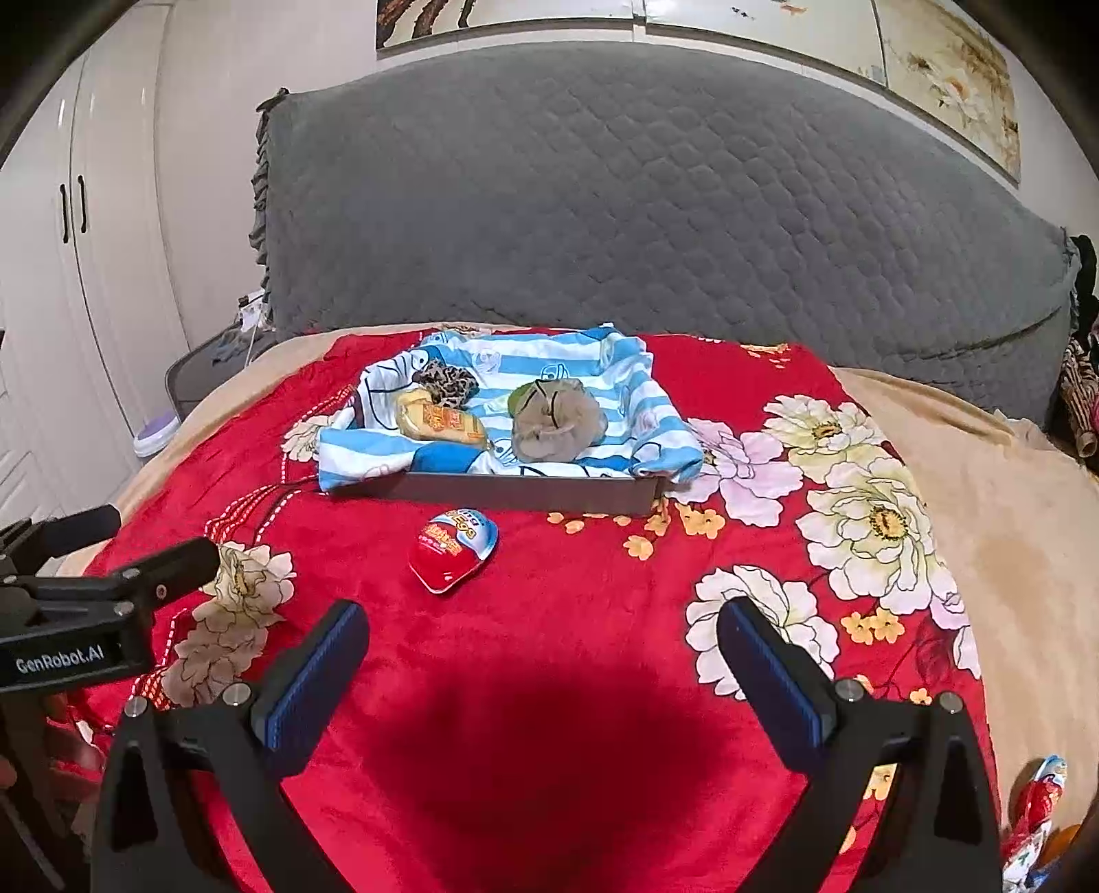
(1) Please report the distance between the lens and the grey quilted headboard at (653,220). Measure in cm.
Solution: 59.5
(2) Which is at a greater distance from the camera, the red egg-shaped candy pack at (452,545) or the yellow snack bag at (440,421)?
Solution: yellow snack bag
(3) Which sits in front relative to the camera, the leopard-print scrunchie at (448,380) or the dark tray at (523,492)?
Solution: dark tray
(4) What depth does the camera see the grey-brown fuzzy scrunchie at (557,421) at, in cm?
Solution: 37.8
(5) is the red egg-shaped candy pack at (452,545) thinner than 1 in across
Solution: no
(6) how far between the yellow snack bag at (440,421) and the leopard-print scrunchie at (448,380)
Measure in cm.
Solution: 11.8
